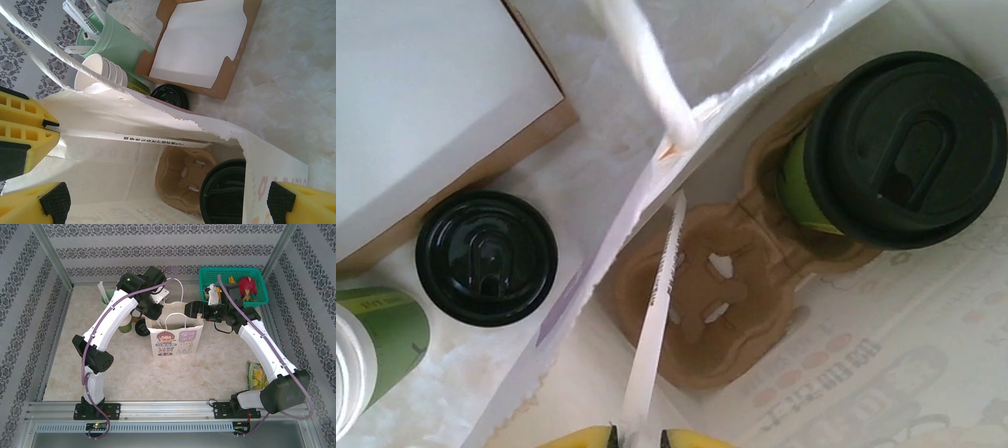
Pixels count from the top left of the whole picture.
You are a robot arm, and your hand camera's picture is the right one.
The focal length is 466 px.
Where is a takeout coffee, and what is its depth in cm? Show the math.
Pixel: (904, 149)
Edges: (809, 124), (1002, 175)
Apparent size = √((1002 − 809)² + (175 − 124)²) = 200 px
Actual size ≈ 8.6 cm
Depth = focal length × actual size / apparent size = 466 × 8.6 / 200 = 20.0 cm
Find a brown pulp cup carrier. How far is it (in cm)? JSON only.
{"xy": [720, 312], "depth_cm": 33.3}
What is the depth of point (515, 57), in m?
0.30
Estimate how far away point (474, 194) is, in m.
0.29
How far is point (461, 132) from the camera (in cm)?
31.3
